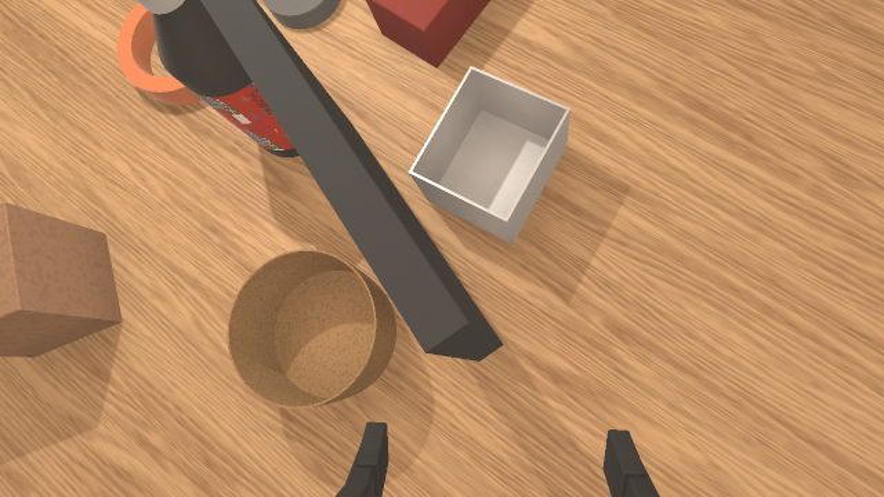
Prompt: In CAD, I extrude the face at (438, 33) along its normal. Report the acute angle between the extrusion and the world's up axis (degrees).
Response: 90 degrees

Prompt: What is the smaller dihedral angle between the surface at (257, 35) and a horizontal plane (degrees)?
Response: 0 degrees

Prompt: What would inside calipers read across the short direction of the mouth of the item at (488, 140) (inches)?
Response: 2.7 in

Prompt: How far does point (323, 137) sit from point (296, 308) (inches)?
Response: 8.3 in

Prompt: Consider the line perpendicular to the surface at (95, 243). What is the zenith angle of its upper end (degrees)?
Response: 90 degrees

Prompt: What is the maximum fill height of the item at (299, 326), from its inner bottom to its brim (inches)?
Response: 2.3 in

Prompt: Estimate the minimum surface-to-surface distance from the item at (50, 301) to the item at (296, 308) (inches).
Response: 5.0 in

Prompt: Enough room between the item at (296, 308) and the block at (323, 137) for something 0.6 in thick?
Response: Yes

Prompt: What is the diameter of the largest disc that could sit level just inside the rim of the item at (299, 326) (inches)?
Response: 3.9 in

